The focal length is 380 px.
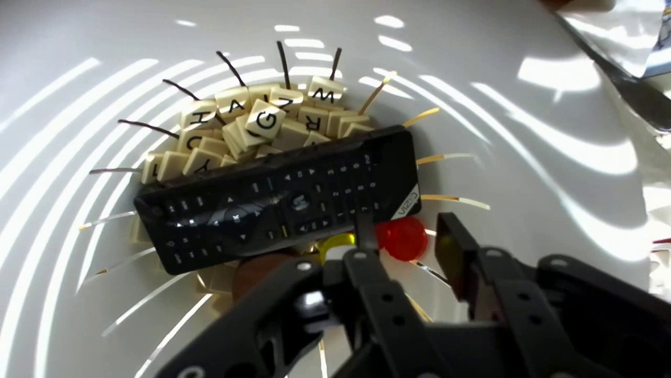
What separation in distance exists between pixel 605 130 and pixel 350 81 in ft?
0.426

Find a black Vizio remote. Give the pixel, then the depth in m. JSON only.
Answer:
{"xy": [283, 199], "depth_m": 0.221}

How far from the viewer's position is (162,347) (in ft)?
0.751

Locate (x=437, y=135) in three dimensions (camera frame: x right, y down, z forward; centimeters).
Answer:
(5.5, -3.1, 21.1)

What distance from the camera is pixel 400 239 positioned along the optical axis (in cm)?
25.5

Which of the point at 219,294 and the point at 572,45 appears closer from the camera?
the point at 572,45

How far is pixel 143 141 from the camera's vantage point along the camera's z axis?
0.208 m

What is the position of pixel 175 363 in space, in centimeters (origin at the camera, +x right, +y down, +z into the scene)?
(-3.5, 3.7, 8.2)

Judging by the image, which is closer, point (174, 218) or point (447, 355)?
point (447, 355)

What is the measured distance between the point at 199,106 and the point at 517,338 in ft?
0.635

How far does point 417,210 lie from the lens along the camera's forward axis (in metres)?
0.233

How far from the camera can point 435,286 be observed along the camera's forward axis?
0.252 meters

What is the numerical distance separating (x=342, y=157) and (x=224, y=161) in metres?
0.074

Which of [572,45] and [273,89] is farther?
[273,89]

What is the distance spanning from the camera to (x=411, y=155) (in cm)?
22.1

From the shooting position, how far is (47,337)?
6.86 inches

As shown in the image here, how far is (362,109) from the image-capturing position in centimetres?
23.4

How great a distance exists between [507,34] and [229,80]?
0.144 meters
